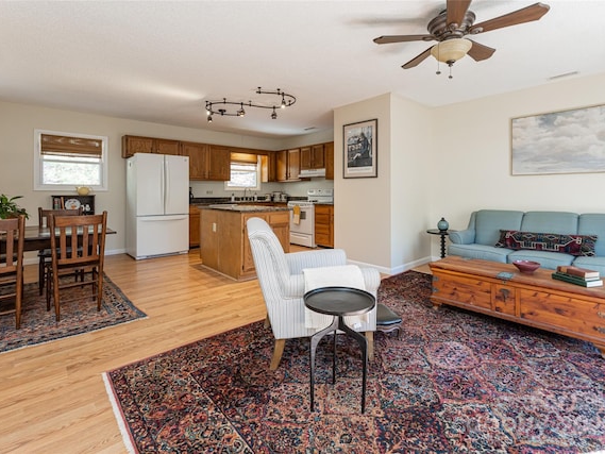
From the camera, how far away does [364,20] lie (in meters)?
2.52

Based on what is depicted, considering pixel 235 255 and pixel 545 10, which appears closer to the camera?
pixel 545 10

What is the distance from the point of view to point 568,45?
296cm

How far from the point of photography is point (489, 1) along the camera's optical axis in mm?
2292

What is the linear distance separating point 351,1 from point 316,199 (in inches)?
184

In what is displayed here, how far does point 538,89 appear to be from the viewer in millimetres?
4074

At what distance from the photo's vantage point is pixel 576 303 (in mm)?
2314

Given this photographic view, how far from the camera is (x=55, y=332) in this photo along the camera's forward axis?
2.57 meters

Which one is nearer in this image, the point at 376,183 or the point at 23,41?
the point at 23,41

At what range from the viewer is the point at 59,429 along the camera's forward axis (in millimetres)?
1529

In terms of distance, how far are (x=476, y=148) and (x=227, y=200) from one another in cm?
519

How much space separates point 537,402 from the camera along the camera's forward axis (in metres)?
1.74

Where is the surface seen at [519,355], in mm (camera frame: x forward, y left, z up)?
(2246, -1531, -909)

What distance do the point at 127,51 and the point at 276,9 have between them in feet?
5.41

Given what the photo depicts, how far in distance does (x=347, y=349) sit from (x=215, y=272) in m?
2.78

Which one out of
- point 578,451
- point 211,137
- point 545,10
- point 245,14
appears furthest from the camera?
point 211,137

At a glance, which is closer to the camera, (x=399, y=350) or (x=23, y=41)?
(x=399, y=350)

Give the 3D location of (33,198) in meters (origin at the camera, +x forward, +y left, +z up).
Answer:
(5.11, 4.39, 0.47)

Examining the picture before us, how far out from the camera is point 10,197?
495 centimetres

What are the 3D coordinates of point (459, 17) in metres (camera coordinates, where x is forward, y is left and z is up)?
(2.14, -1.06, 1.41)

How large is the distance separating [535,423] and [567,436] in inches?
4.8

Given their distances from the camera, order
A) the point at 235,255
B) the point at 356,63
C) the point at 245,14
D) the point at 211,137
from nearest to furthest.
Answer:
the point at 245,14 < the point at 356,63 < the point at 235,255 < the point at 211,137

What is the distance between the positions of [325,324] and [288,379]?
396mm
